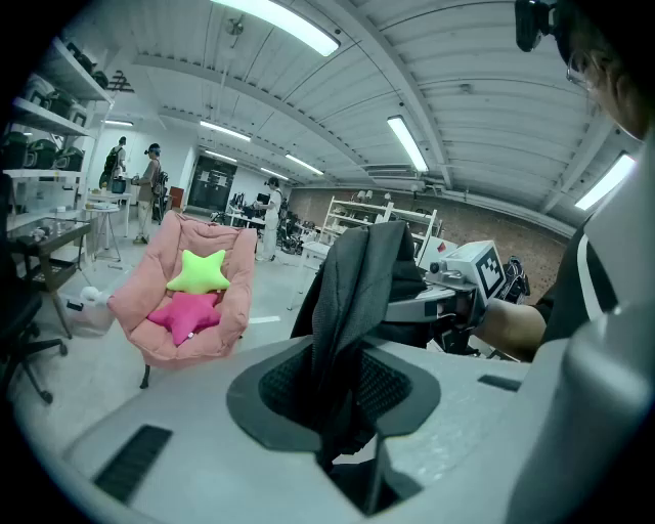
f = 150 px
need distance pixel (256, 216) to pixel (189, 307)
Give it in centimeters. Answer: About 271.7 cm, straight-line.
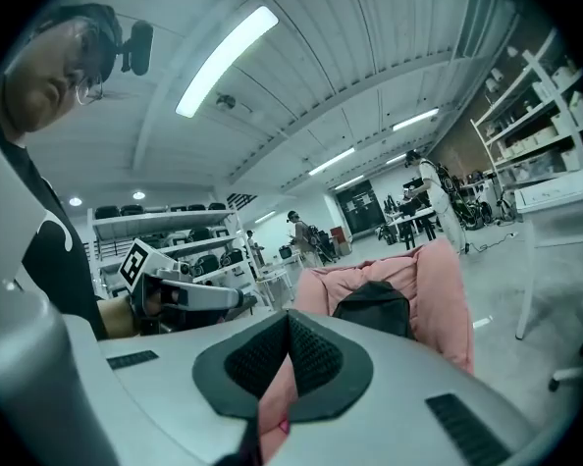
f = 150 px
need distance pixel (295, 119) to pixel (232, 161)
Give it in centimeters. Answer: About 147.7 cm, straight-line.
